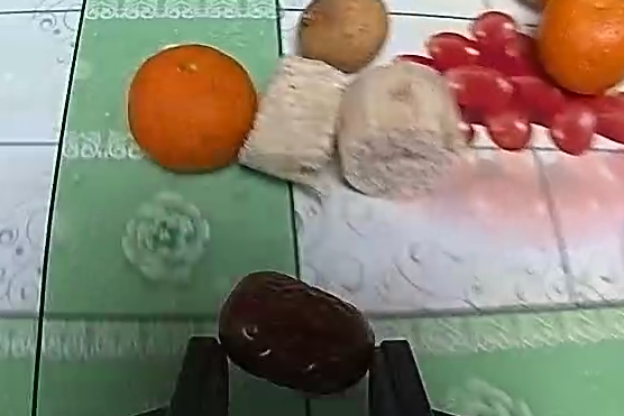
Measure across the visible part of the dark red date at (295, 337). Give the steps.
Physical size ≈ 1.9 cm
Edges: (275, 384), (317, 288)
Size in the image = √((317 − 275)² + (384 − 288)²) = 105 px
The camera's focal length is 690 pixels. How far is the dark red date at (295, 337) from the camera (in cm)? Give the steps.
Distance = focal length × physical size / size in the image = 690 × 1.9 / 105 = 12.5 cm
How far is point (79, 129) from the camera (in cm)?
17.5
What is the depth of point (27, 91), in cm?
17.9
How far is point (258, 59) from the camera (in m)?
0.19
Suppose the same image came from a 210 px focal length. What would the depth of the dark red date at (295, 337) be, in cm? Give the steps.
Distance = focal length × physical size / size in the image = 210 × 1.9 / 105 = 3.8 cm
